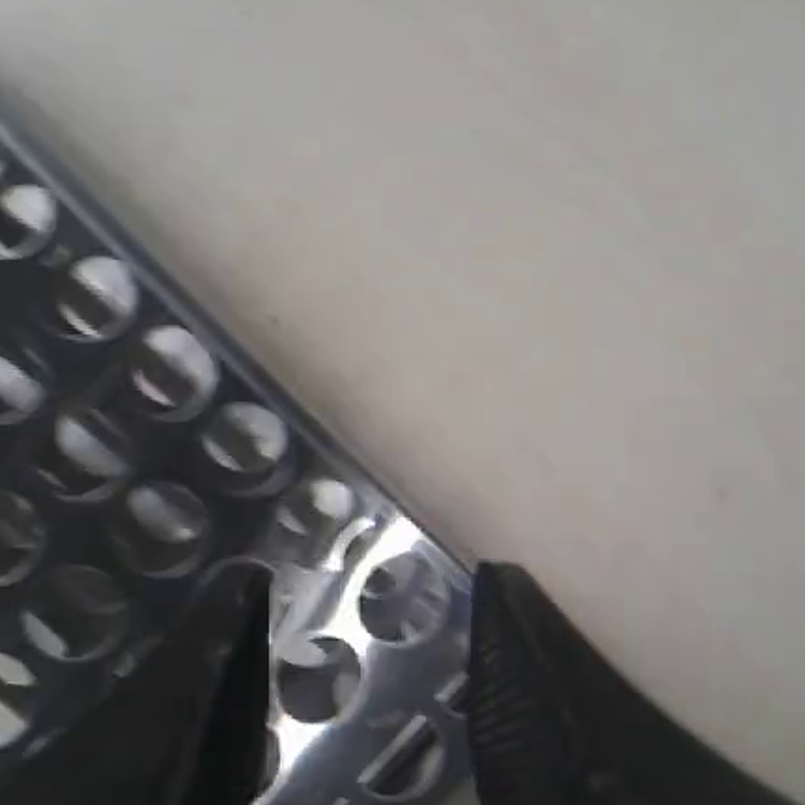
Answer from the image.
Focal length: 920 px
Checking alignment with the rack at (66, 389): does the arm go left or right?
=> left
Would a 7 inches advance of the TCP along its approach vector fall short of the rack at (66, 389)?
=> No.
